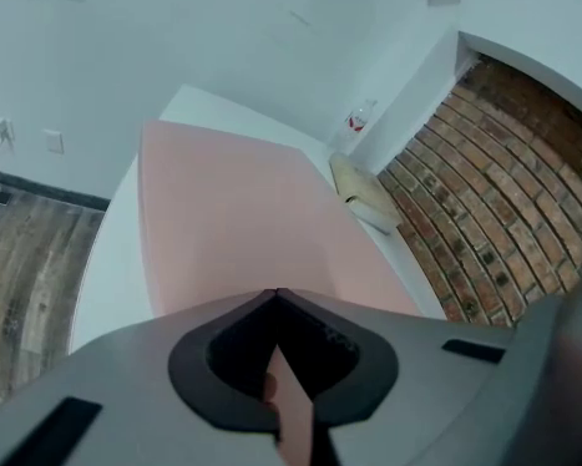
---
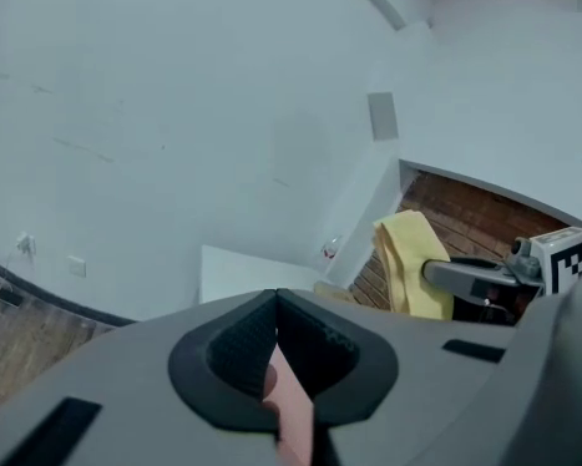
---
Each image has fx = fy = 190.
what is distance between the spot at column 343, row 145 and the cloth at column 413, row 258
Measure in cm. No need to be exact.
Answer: Approximately 74 centimetres.
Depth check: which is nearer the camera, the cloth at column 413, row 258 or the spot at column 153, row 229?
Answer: The cloth at column 413, row 258.
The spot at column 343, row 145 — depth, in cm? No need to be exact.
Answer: Approximately 80 centimetres.
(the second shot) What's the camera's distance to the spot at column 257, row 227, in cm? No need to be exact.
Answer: Approximately 81 centimetres.
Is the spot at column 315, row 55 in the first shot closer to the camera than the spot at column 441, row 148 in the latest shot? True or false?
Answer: True.
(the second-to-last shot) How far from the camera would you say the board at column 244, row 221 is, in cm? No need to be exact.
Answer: Approximately 14 centimetres.
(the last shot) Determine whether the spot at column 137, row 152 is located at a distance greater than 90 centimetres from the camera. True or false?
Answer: False.
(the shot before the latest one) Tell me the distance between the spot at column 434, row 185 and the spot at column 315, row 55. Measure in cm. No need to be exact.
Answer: Approximately 60 centimetres.
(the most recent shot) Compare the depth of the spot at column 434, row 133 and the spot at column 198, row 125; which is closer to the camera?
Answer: The spot at column 198, row 125.
